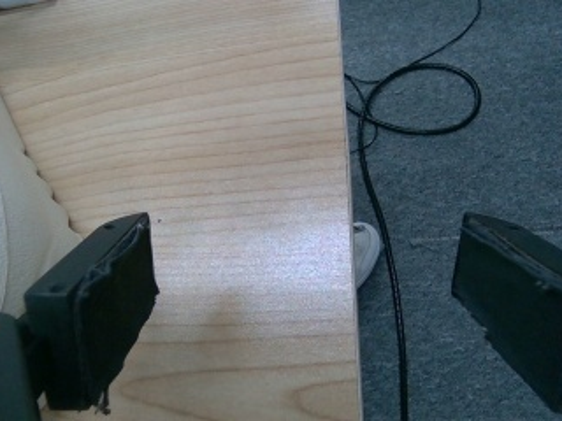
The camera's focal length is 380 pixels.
What's the range from the camera to pixel 483,100?
[A] 29.2 cm
[B] 50.9 cm
[C] 88.6 cm
[D] 154.2 cm
C
the depth at pixel 234,148?
[A] 14.0 cm
[B] 26.6 cm
A
Quick one: depth of pixel 338,279?
[A] 11.1 cm
[B] 6.2 cm
A
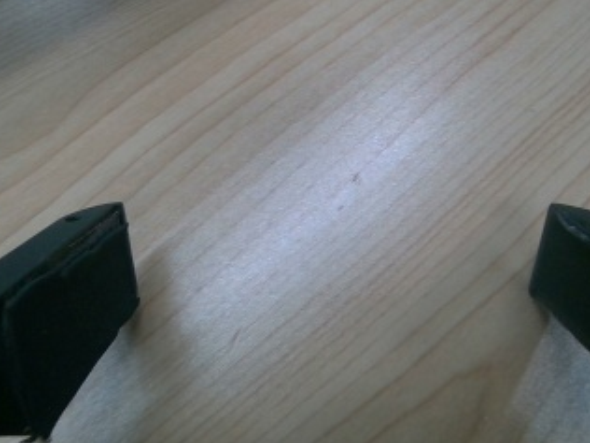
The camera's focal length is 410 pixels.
What's the range from the camera to pixel 309,298?
[A] 19.3 cm
[B] 9.9 cm
[C] 2.7 cm
[D] 5.1 cm
B
the depth at pixel 329,268?
[A] 10.2 cm
[B] 19.2 cm
A
Quick one: depth of pixel 366,341?
[A] 17.6 cm
[B] 9.5 cm
B
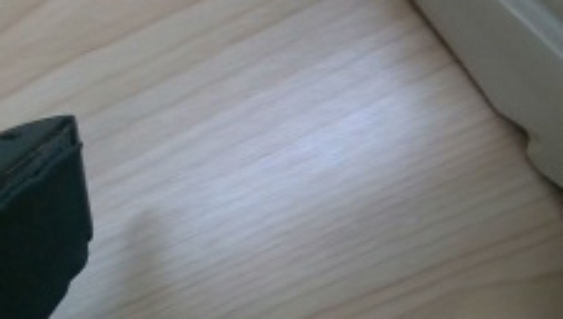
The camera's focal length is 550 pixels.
What's the range from the camera to pixel 561,264?
[A] 4.7 cm
[B] 7.4 cm
[C] 11.6 cm
C
the depth at pixel 302,139?
[A] 12.5 cm
[B] 7.6 cm
A
Quick one: depth of pixel 468,264?
[A] 11.6 cm
[B] 16.5 cm
A
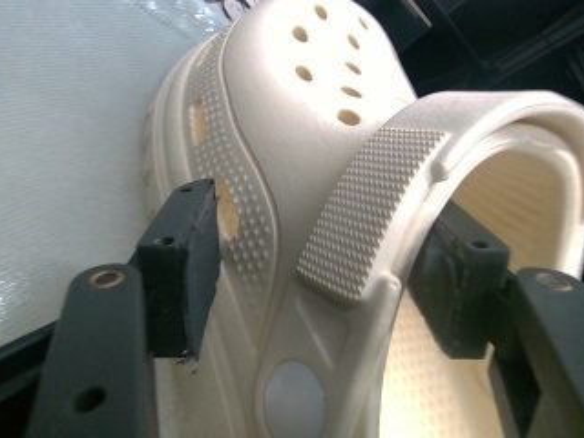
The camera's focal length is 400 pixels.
What's the range from the camera to pixel 84,338?
[A] 12.9 cm
[B] 28.1 cm
[C] 6.0 cm
C
the depth at pixel 575,331?
[A] 3.9 cm
[B] 6.2 cm
B
Quick one: depth of pixel 427,187?
[A] 48.3 cm
[B] 9.1 cm
[C] 27.7 cm
[D] 15.9 cm
B
